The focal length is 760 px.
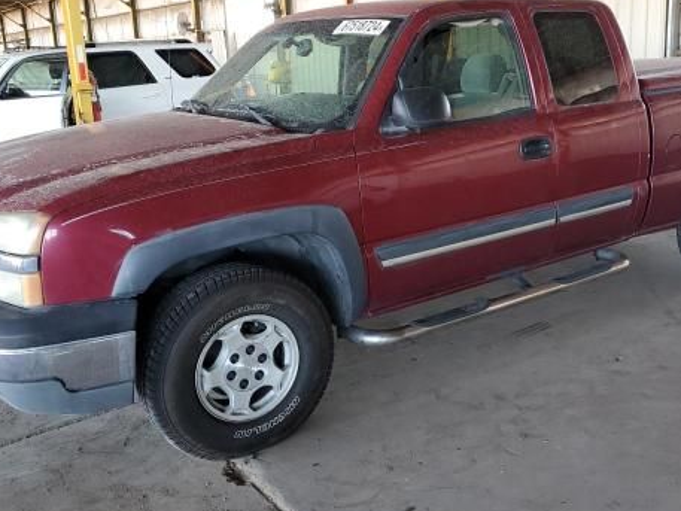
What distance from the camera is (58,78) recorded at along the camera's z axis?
30.6 ft

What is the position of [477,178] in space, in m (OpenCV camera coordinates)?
(0.63, -0.35, 3.45)

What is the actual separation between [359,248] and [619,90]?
6.11 ft

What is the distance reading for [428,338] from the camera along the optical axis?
4.24 m

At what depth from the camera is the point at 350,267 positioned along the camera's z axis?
315 cm

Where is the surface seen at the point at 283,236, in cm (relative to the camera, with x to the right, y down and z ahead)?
(-22, -8, 303)

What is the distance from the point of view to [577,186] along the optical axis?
3840mm

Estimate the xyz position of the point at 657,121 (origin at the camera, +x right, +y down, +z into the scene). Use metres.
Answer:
(1.77, -0.75, 4.14)

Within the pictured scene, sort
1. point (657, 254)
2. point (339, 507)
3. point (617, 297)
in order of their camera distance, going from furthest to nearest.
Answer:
point (657, 254) → point (617, 297) → point (339, 507)

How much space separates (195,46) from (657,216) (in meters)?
7.02

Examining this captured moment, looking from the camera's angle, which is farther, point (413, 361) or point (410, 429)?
point (413, 361)

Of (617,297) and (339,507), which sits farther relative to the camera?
(617,297)

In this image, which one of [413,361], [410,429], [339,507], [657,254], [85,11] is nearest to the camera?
[339,507]

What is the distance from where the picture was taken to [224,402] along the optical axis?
307 centimetres

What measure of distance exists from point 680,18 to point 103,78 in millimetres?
8900

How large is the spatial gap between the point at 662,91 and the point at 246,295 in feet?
9.07

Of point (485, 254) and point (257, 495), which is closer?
point (257, 495)

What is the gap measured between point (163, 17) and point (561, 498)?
25966 mm

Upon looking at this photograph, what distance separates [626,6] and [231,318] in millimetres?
11728

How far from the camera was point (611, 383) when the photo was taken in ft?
11.7

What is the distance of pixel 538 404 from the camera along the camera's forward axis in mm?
3417

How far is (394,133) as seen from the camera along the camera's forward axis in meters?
3.19

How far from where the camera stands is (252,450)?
10.2 ft
